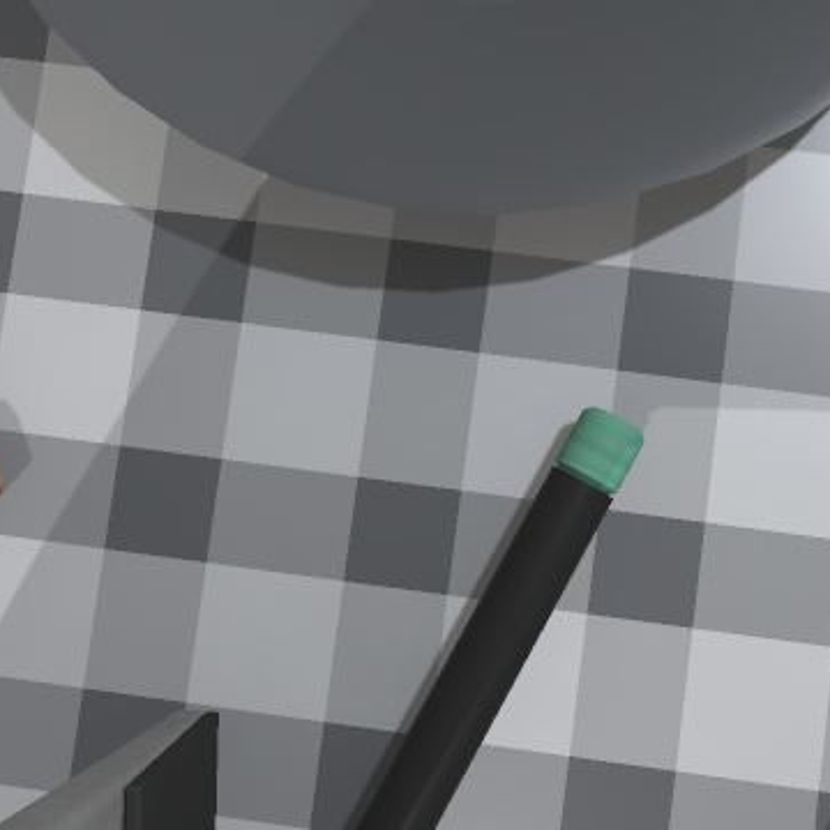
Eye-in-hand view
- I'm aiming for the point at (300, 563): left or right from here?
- Left.
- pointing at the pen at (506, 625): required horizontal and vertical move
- 0.7 centimetres to the left; 2.6 centimetres up.
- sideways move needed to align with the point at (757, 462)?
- 2.9 centimetres to the right.
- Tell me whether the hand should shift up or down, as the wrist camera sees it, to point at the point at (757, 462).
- Up.
